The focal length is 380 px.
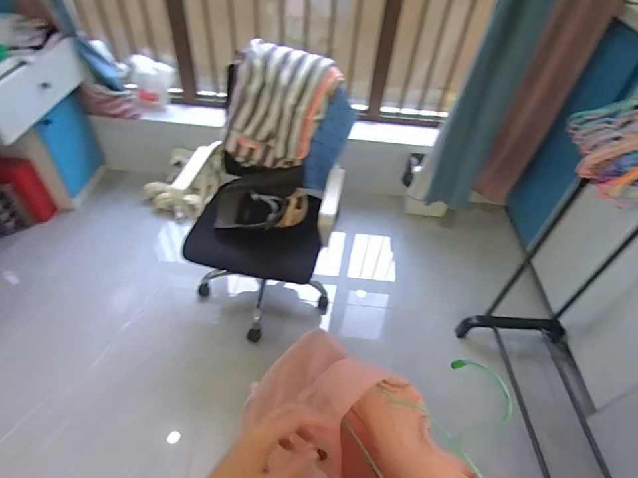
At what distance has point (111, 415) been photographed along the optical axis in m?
1.36

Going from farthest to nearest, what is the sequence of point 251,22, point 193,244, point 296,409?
point 251,22 → point 193,244 → point 296,409

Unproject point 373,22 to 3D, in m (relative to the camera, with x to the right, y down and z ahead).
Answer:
(0.261, -1.034, 1.823)

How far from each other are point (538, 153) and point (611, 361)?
964mm

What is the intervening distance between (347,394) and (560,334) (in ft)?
5.06

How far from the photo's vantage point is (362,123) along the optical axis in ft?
7.20

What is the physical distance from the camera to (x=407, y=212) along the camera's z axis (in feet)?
6.96

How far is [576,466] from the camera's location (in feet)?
4.43

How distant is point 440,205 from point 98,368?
173.7 centimetres

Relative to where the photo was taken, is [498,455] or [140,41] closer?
[498,455]

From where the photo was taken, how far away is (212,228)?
140.7cm

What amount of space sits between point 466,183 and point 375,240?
1.10 meters

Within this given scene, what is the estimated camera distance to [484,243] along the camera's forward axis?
210.9 cm

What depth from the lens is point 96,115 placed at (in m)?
1.87

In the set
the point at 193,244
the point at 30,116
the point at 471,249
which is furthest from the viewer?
the point at 471,249

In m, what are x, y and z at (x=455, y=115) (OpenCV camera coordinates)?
(0.609, -0.549, 1.705)

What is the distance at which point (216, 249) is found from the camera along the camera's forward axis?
4.657ft

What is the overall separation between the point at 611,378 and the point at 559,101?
1124mm

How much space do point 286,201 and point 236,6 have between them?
1.12m

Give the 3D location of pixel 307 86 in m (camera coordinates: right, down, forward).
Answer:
(-0.038, -0.500, 1.254)

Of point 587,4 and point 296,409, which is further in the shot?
point 587,4

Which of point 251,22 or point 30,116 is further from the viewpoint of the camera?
point 251,22

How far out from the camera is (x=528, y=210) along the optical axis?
1.93m
